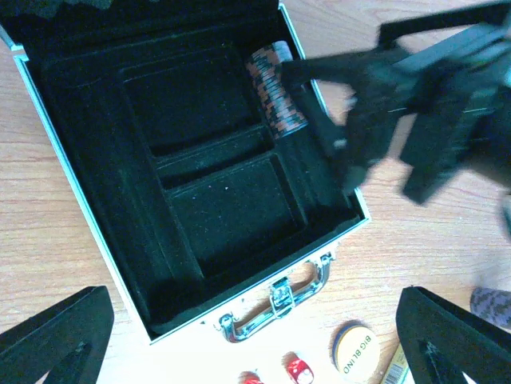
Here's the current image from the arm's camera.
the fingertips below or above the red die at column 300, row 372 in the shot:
Above.
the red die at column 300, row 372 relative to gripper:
Right by 38 mm, down by 169 mm and forward by 98 mm.
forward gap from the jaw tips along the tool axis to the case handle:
122 mm.
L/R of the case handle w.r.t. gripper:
Right.
